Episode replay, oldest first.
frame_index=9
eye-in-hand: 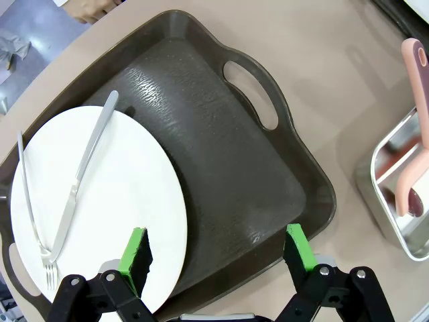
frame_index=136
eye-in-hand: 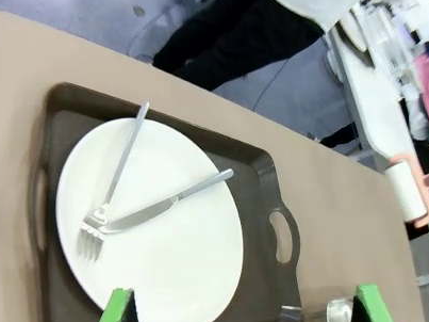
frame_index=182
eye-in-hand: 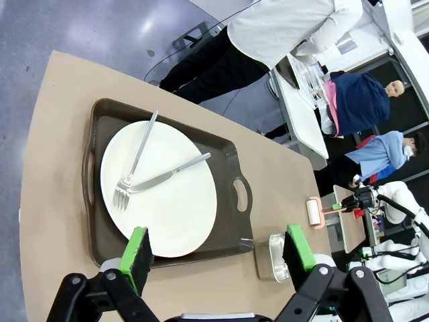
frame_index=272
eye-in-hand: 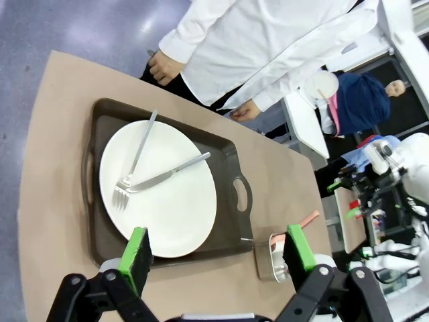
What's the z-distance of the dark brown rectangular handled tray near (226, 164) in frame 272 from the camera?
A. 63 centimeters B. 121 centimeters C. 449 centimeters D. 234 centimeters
A
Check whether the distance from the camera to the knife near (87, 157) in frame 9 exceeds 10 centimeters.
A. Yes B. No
A
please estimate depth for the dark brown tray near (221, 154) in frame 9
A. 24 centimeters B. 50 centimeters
A
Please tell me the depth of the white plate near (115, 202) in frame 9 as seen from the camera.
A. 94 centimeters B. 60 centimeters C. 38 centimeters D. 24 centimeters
D
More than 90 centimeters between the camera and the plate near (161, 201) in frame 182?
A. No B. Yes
A
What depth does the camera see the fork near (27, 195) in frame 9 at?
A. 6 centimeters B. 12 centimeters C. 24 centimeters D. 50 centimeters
C
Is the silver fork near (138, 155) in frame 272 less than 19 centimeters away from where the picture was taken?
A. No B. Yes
A
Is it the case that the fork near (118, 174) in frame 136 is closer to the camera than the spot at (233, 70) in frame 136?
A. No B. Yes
B
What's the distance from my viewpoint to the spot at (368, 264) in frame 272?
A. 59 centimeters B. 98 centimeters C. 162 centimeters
C
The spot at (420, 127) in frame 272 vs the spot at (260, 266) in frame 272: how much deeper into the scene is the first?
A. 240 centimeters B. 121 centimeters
A
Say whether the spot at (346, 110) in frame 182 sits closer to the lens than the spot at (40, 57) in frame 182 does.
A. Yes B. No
B
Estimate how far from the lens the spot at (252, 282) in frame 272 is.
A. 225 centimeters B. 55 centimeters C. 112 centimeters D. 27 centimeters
B
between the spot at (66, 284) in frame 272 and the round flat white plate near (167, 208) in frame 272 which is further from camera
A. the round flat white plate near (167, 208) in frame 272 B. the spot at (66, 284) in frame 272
A
